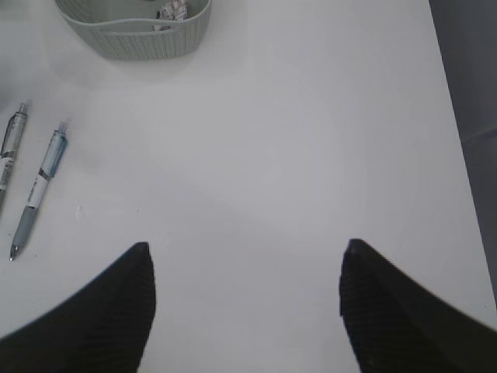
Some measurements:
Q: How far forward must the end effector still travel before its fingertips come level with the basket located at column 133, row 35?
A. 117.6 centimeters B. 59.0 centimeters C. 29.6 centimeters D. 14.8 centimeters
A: C. 29.6 centimeters
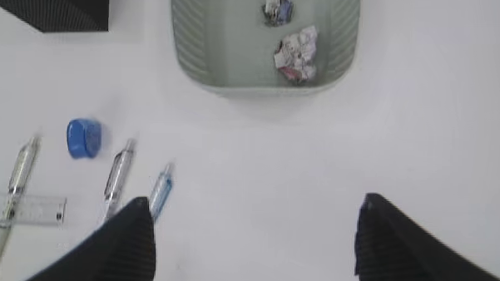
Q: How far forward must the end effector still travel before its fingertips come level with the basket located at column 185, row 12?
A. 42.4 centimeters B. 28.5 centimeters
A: B. 28.5 centimeters
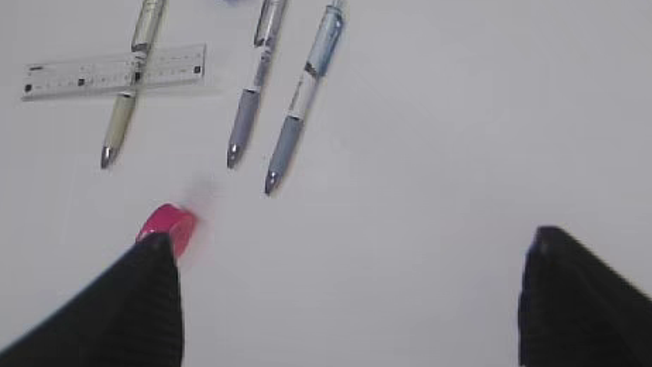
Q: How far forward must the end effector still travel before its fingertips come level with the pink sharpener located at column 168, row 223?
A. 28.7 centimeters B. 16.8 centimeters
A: A. 28.7 centimeters
